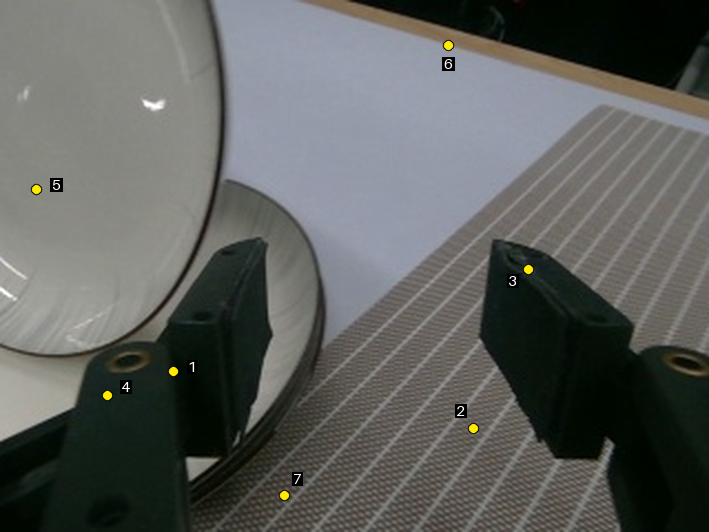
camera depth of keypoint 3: 9.0 cm
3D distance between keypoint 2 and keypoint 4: 15.7 cm
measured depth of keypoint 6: 49.7 cm
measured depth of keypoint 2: 19.0 cm
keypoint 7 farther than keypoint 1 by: 9.6 cm
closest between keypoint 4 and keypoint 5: Keypoint 4
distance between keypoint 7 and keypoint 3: 12.8 cm
